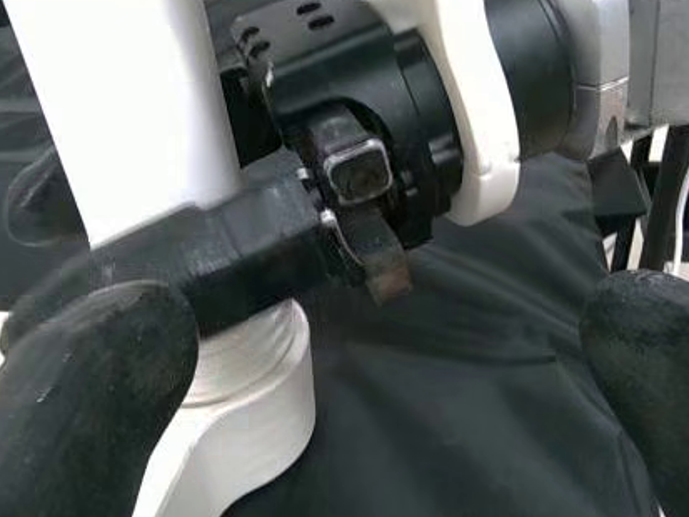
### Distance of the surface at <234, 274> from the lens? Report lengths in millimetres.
123

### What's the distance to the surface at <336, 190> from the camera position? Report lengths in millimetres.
127

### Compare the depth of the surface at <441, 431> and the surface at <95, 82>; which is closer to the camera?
surface at <95, 82>

